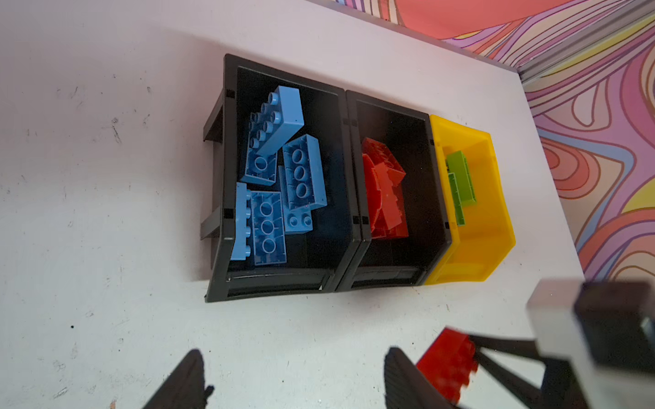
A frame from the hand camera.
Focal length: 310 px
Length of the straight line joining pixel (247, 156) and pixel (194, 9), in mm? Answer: About 175 millimeters
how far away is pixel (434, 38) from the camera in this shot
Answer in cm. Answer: About 61.2 centimeters
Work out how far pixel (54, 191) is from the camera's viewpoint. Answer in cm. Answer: About 21.3 centimeters
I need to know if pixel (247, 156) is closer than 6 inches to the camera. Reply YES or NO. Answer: NO
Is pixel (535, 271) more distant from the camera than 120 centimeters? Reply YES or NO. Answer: NO
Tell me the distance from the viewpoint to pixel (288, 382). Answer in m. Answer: About 0.284 meters
